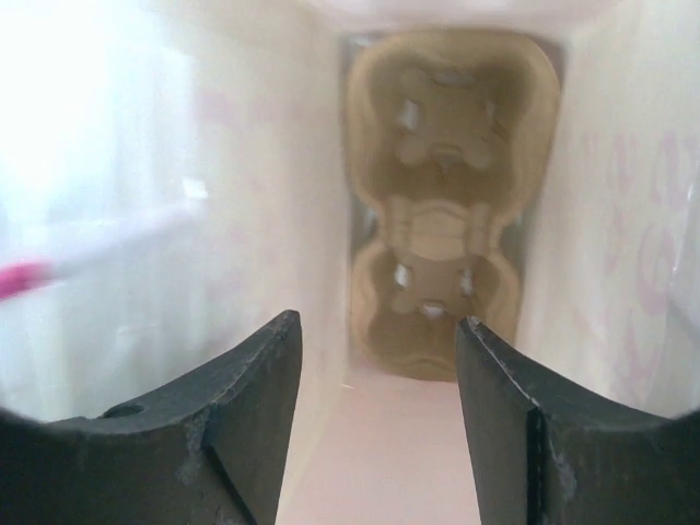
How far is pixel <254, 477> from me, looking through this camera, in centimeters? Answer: approx. 9.8 centimeters
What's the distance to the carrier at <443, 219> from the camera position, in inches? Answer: approx. 10.7 inches
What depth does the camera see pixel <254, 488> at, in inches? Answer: approx. 3.8 inches
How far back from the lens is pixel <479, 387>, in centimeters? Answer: approx. 11.0 centimeters
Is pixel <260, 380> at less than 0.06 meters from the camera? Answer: no
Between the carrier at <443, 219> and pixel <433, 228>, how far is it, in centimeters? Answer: approx. 0.8 centimeters
